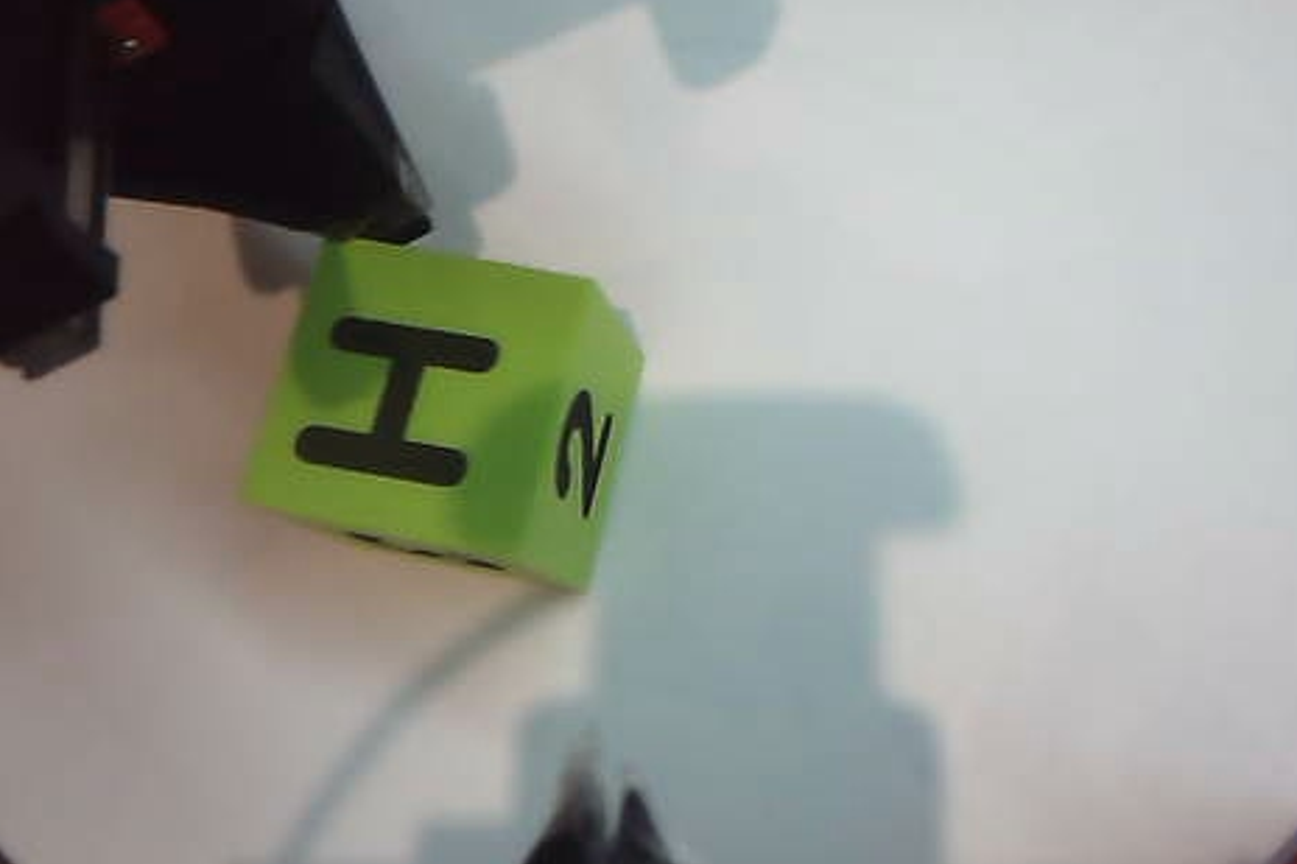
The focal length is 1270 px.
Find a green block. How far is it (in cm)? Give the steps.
Location: (454, 395)
Edges: (414, 547), (485, 262)
Span in the image = sqrt((485 - 414)**2 + (547 - 262)**2) = 294 px
Physical span ~ 5.0 cm
Distance from the camera = focal length * physical span / span in the image = 1270 * 5.0 / 294 = 21.6 cm
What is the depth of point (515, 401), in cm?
21.5
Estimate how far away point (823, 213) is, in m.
0.279
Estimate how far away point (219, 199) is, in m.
0.199
